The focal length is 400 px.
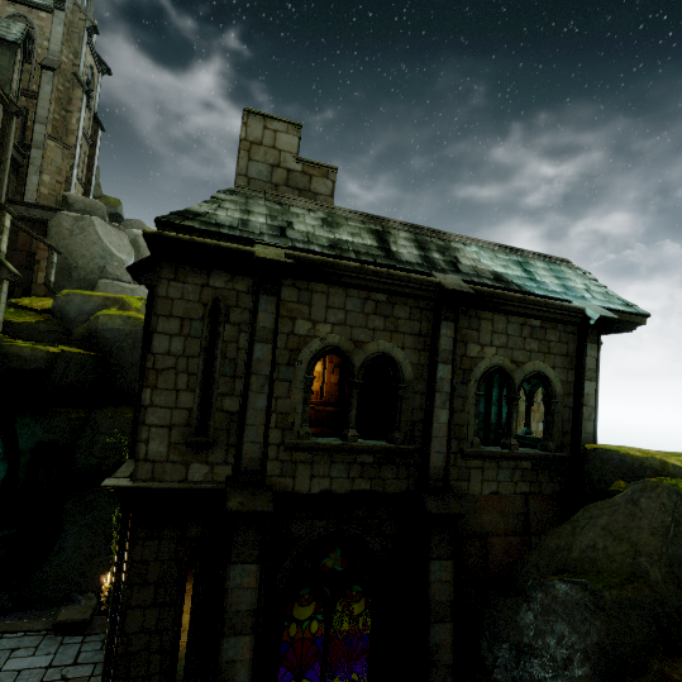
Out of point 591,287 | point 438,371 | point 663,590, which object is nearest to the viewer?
point 663,590

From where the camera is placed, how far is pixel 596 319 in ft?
30.3

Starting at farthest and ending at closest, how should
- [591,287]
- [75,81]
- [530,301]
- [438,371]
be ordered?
[75,81] > [591,287] > [530,301] > [438,371]

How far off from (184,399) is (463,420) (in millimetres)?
5615

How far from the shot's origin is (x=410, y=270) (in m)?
8.94

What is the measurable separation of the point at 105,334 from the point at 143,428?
14373 mm

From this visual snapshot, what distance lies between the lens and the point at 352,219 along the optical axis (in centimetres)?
941

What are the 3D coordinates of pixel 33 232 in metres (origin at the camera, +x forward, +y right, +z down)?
(25.86, -19.60, -6.88)

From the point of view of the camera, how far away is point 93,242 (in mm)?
26175

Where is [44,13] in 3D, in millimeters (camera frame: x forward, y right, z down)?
(27873, -19744, -21739)

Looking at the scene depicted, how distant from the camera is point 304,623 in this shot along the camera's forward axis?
471 inches

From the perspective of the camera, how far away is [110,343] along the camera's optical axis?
1883 cm

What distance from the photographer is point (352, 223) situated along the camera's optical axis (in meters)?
9.30

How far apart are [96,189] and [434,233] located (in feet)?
119

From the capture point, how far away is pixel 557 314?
9.48 meters

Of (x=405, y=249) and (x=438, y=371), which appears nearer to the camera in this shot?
(x=438, y=371)

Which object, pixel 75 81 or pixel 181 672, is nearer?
pixel 181 672

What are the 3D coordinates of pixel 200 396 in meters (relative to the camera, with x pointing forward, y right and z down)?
(7.11, -2.50, 1.00)

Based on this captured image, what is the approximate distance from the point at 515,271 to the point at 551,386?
2.95 metres

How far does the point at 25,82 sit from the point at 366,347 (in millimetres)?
33178

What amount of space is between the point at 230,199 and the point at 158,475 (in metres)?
5.53

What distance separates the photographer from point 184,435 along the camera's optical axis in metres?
6.93
